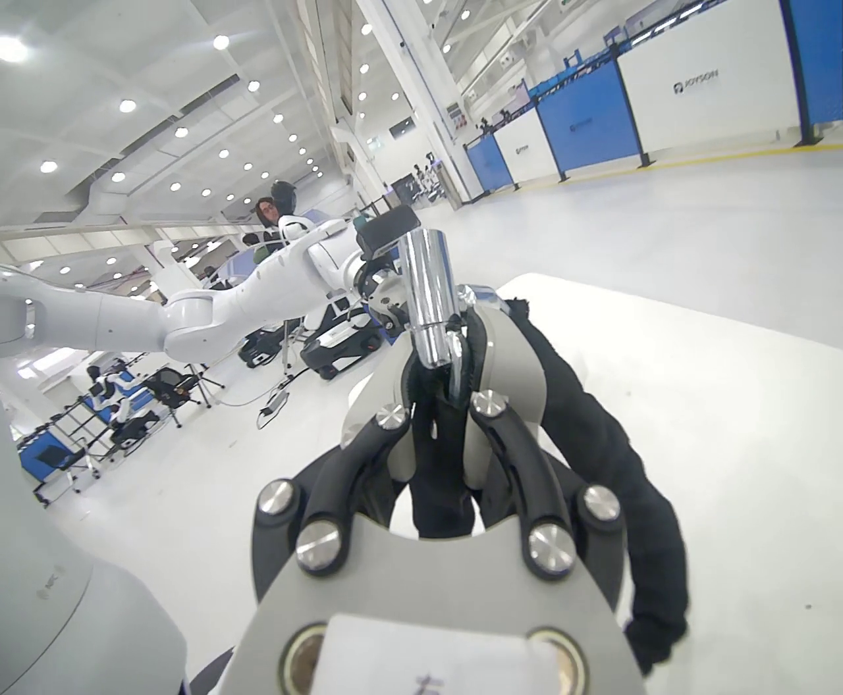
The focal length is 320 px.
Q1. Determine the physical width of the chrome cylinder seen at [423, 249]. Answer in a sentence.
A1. For the chrome cylinder seen at [423, 249], the width is 0.017 metres.

